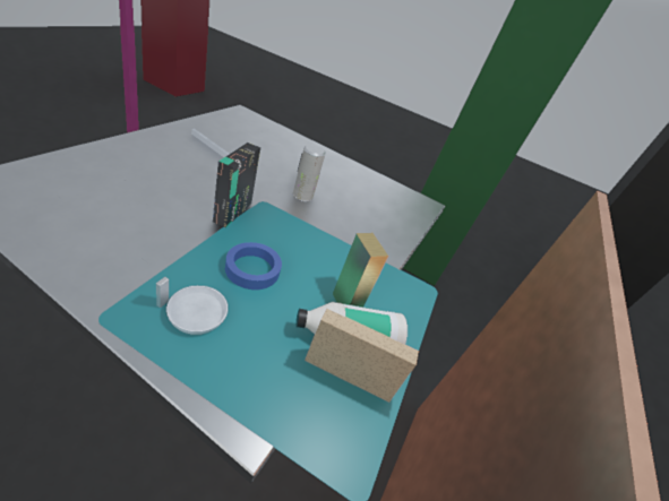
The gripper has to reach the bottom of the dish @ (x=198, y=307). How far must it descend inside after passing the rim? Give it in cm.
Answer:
1.2
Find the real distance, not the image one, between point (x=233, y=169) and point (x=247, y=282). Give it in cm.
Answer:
21.4
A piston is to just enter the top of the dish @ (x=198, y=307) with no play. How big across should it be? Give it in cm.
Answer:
8.9
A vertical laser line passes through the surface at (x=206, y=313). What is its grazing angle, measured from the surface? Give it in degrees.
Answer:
90
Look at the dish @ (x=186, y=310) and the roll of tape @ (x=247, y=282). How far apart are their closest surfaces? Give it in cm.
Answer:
4.5
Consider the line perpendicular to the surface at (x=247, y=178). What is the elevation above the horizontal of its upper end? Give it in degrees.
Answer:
0
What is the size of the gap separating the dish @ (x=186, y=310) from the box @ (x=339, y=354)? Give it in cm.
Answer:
14.1
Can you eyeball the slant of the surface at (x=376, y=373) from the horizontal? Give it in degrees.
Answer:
90
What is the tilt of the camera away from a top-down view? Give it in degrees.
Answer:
52
